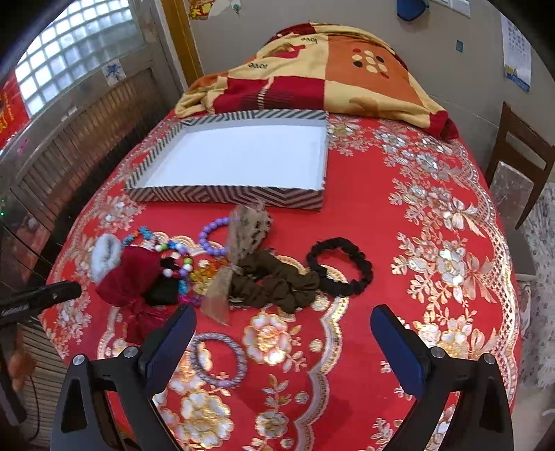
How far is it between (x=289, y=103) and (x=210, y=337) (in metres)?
0.456

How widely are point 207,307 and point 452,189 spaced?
15.65 inches

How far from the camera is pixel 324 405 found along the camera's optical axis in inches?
5.89

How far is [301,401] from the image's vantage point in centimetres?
15.4

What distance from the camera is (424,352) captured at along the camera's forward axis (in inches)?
2.46

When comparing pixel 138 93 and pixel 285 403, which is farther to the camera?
pixel 138 93

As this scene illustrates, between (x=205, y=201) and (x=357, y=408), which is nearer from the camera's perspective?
(x=357, y=408)

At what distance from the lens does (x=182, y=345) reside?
0.091 metres

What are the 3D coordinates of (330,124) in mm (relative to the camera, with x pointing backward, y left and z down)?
(-375, -103, -247)

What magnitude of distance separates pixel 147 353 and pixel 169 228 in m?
0.241

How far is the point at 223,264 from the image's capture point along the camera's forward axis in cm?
23.0

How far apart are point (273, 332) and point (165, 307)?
0.416 ft

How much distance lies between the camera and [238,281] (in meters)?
0.192

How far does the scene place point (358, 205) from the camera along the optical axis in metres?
0.259

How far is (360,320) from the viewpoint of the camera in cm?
18.7

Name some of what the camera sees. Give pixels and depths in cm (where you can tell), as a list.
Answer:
- striped tray (221, 194): 26.2 cm
- black scrunchie ring (340, 265)
- woven bracelet (219, 359)

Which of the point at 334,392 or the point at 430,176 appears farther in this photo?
the point at 430,176

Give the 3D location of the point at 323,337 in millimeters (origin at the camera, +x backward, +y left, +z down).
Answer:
(-183, -41, 85)
